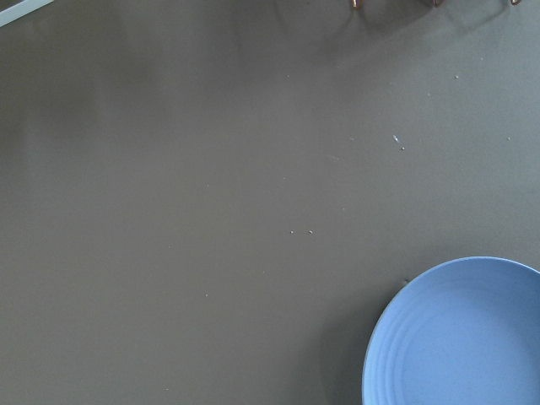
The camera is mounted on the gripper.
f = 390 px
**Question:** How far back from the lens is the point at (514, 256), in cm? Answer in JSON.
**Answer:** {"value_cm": 38.2}

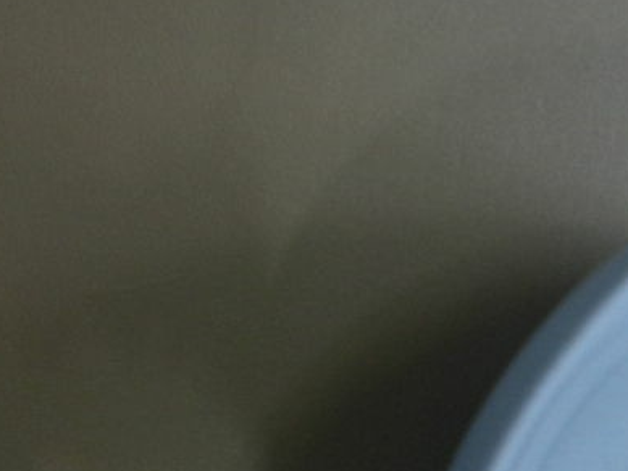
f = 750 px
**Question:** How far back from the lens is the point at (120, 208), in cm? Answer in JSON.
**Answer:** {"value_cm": 17.1}

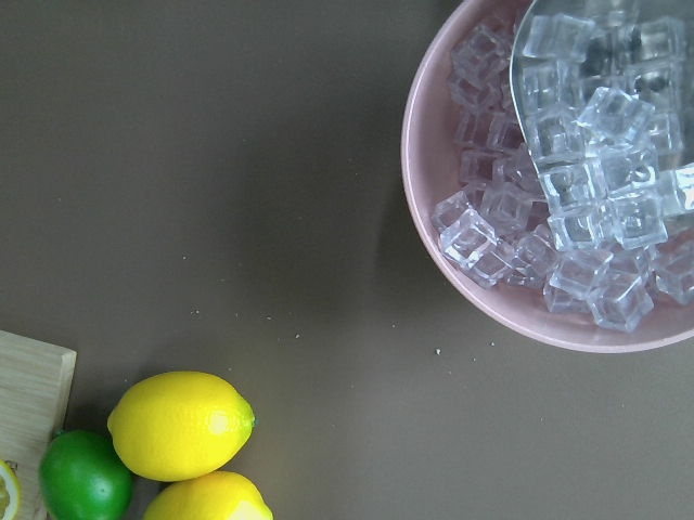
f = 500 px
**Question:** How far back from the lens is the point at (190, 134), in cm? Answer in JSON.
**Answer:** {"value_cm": 35.6}

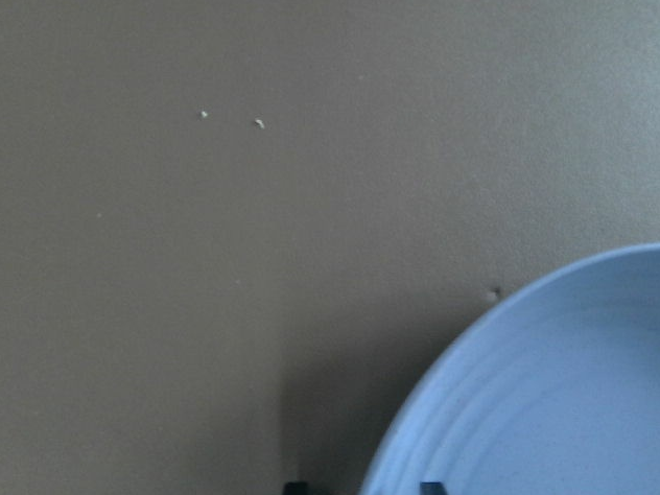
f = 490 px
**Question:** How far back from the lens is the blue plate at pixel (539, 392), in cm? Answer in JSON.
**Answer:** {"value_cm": 17.2}

